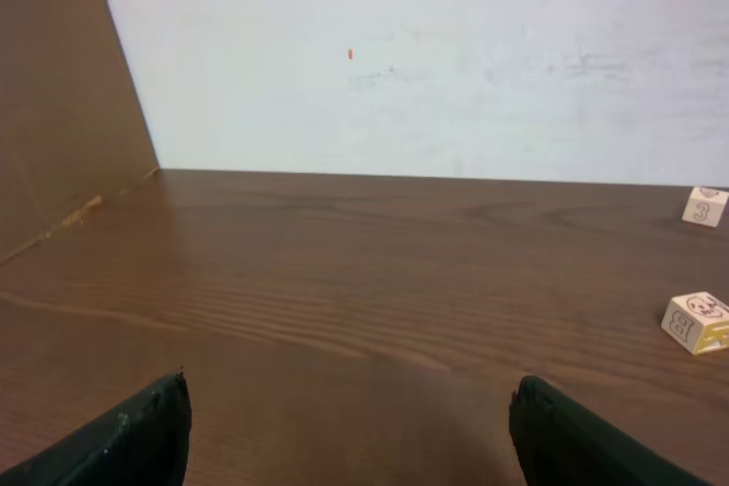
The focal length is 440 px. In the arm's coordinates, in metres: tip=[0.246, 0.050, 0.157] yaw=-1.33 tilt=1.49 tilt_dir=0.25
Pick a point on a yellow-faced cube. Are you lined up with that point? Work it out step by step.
Yellow-faced cube: at (701, 321)
Going straight down, the gripper lands: below the image
Gap right in the image ≈ 0.231 m
Gap up in the image ≈ 0.165 m
Image right, in the arm's axes = (cos(yaw), sin(yaw)) = (cos(-1.33), sin(-1.33)) = (0.238, -0.971)
Image up, in the arm's axes = (-sin(yaw), cos(yaw)) = (0.971, 0.238)
Move = gap right × image right + gap up × image up = 0.231 × (0.238, -0.971) + 0.165 × (0.971, 0.238) = (0.215, -0.185) m
New position = tip + move = (0.246, 0.050) + (0.215, -0.185) = (0.461, -0.135) m
Distance to move = √(0.215² + (-0.185)²) = 0.284 m
Lined up (within 0.02 m)? 0.284 ≥ 0.02, so no
